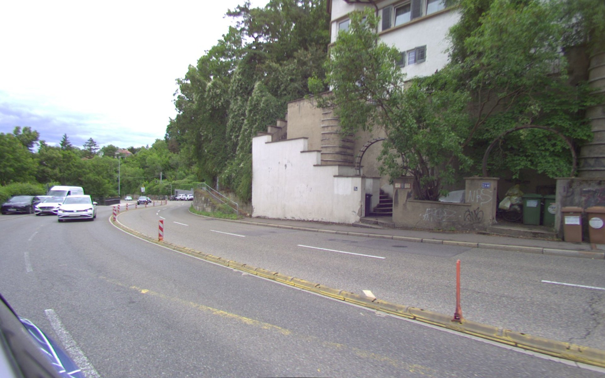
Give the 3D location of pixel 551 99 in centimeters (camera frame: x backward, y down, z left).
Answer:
(-1058, -290, -853)

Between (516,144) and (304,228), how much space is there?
8416 millimetres

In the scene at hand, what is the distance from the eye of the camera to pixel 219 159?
28.9 metres

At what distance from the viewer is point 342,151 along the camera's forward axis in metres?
17.7

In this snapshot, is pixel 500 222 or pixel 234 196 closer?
pixel 500 222

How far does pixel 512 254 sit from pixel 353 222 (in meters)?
6.90

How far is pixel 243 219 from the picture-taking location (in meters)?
19.5

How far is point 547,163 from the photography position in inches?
385

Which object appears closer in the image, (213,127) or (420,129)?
(420,129)

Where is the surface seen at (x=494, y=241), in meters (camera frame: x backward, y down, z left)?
(-8.84, 1.46, -5.52)

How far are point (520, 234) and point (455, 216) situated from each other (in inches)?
76.1

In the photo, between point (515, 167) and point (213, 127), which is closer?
point (515, 167)

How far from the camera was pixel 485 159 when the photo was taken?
1139 centimetres

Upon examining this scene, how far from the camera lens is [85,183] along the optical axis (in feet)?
216

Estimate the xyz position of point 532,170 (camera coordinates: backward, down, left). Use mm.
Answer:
(-11968, -628, -8927)

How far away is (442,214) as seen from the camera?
36.5ft

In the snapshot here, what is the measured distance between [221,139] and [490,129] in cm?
2299

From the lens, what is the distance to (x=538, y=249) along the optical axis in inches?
312

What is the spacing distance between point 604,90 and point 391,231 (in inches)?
304

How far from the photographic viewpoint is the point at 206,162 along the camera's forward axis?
3255cm

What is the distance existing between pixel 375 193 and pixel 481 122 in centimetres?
572

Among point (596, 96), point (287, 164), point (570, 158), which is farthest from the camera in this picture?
point (287, 164)

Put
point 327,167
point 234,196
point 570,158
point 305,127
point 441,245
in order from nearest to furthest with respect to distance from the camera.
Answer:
point 441,245
point 570,158
point 327,167
point 305,127
point 234,196
